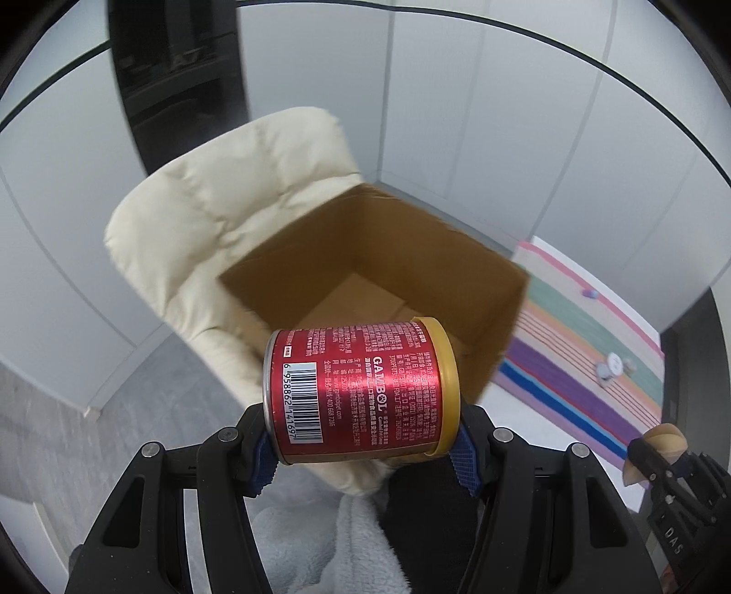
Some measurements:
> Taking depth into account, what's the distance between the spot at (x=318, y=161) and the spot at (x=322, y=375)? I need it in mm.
531 mm
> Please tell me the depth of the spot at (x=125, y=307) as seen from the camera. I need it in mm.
696 mm
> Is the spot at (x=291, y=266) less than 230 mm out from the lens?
Nope
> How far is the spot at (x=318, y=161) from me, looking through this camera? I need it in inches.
19.8 in
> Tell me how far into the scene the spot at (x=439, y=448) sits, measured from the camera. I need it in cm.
9.0 cm
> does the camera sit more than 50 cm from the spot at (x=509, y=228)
Yep
